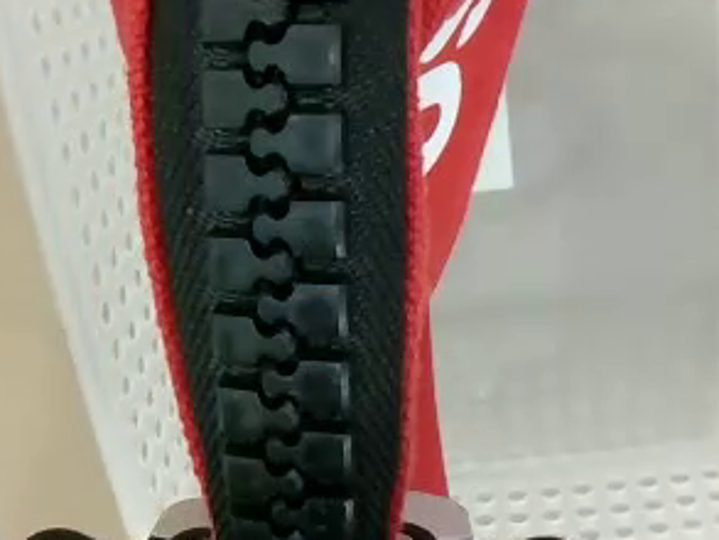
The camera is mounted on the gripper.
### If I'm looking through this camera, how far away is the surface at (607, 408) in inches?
12.3 in

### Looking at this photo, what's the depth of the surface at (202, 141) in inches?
2.7 in

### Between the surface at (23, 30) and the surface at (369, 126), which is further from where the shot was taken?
the surface at (23, 30)

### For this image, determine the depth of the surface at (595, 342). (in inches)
11.9 in

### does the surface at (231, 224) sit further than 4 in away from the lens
no

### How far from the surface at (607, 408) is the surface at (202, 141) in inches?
10.6 in

